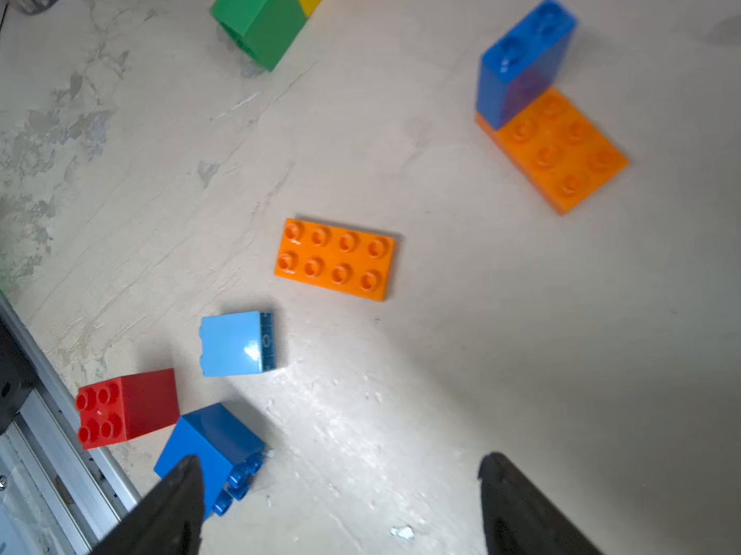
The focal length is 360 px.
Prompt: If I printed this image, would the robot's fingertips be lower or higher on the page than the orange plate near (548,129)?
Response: Lower.

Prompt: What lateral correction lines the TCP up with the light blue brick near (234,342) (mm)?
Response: Left 61 millimeters.

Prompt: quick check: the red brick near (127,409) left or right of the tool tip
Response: Left.

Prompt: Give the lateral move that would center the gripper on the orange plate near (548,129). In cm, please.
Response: Right 9.5 centimeters.

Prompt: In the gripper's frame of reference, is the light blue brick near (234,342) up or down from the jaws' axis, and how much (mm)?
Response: Down 30 millimeters.

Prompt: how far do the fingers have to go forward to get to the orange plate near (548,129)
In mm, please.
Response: 116 millimeters.

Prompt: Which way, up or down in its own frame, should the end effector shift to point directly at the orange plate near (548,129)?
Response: Up.

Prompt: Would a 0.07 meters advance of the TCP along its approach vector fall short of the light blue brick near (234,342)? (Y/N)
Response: Y.

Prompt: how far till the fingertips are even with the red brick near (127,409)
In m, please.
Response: 0.077 meters.

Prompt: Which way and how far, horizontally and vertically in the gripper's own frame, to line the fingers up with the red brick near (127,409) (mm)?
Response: Left 116 millimeters and down 55 millimeters.

